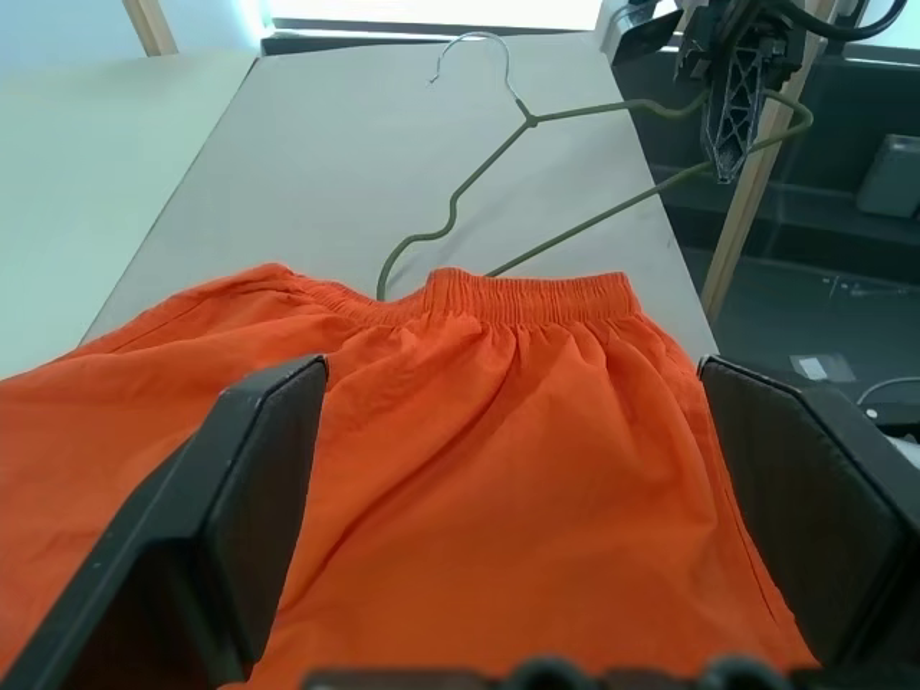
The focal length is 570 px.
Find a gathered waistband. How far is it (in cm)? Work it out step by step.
Position in the image: (496, 301)
Opposite edges: (309, 296), (634, 296)
Apparent size = 634 - 309 = 325 px
True size: about 18.8 cm
Depth = focal length * true size / apparent size = 570 * 18.8 / 325 = 33.0 cm
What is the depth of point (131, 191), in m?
0.52
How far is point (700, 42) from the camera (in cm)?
30.0
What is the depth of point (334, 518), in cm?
23.8
